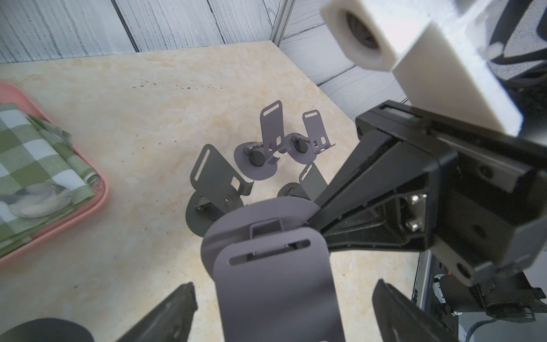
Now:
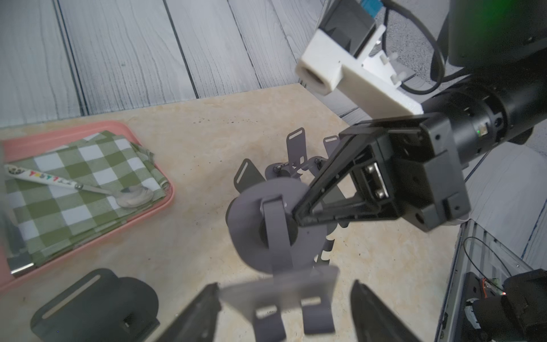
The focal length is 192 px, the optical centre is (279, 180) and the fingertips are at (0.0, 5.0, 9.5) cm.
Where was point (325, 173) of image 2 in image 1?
[344, 194]
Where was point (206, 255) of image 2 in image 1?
[162, 269]
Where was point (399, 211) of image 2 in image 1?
[429, 243]
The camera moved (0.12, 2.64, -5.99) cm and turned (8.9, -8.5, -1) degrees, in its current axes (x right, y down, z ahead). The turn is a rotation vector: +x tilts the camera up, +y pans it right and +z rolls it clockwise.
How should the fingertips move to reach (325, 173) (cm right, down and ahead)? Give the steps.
In image 1: (344, 194)
Lens distortion: small
Without the rotation = (344, 194) rotated by (-8.9, 8.5, 1) degrees = (379, 228)
Parallax in y = 228 - 173 = 55 px
Pixels from centre = 228 - 180 = 48 px
Depth = (focal length · move down - pixels from centre · move ahead) / parallax = (192 · 2.64 - 48 · (-5.99)) / 55 = (506.88 - (-287.52)) / 55 = 794.4 / 55 = 14.4 cm
Right of the camera = (x - centre x) · depth / focal length = (325 - 279) · 14.4 / 192 = 3.4 cm
Down from the camera = (y - centre y) · depth / focal length = (173 - 180) · 14.4 / 192 = -0.5 cm
From the fingertips = (right, down, depth) - fingertips = (3.4, -0.5, 14.4) - (0.0, 5.0, 9.5) = (3.4, -5.5, 4.9) cm
If I closed now, would that point be between the fingertips? no
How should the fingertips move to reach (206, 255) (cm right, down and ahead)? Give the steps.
In image 1: (162, 269)
Lens distortion: small
Without the rotation = (162, 269) rotated by (-8.9, 8.5, 1) degrees = (188, 297)
Parallax in y = 297 - 255 = 42 px
Pixels from centre = 297 - 180 = 117 px
Depth = (focal length · move down - pixels from centre · move ahead) / parallax = (192 · 2.64 - 117 · (-5.99)) / 42 = (506.88 - (-700.83)) / 42 = 1207.71 / 42 = 28.8 cm
Right of the camera ≈ -11.0 cm
Down from the camera ≈ 10.5 cm
From the fingertips = (right, down, depth) - fingertips = (-11.0, 10.5, 28.8) - (0.0, 5.0, 9.5) = (-11.0, 5.5, 19.3) cm
If I closed now, would that point be between the fingertips? no
